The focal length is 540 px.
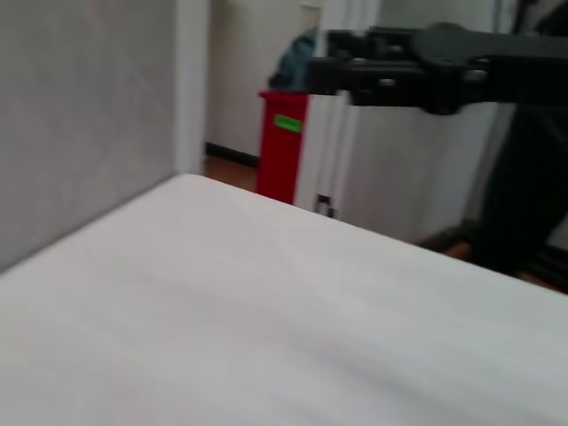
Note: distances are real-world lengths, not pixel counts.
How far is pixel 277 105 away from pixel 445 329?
1316 millimetres

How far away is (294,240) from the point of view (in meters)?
0.671

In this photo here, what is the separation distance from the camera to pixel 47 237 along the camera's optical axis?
58.7 cm

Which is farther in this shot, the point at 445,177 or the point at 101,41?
the point at 445,177

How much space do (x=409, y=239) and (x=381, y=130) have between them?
626 millimetres

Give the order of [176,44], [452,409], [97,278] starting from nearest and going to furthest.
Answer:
[452,409] < [97,278] < [176,44]

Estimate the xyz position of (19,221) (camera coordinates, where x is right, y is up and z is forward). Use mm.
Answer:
(-259, -6, 548)

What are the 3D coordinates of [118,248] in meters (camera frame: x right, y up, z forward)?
(-0.177, -0.036, 0.604)

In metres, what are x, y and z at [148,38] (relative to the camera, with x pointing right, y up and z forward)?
(-0.156, 0.214, 0.658)

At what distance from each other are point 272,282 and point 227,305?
66 millimetres

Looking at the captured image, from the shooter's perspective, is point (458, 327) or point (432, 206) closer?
point (458, 327)

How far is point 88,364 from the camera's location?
447 mm

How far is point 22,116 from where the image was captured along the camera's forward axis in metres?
0.517

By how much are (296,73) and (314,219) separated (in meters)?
1.121

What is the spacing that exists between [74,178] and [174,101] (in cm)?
20.1

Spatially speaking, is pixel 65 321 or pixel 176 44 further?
pixel 176 44

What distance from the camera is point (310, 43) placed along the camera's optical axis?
177.4 cm

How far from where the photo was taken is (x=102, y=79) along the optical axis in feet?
1.977

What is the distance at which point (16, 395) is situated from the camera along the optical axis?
16.13 inches

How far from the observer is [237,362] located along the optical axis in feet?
1.549

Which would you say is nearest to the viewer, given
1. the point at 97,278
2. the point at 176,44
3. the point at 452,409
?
the point at 452,409

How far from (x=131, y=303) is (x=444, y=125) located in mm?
1636

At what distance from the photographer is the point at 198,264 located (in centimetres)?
59.8
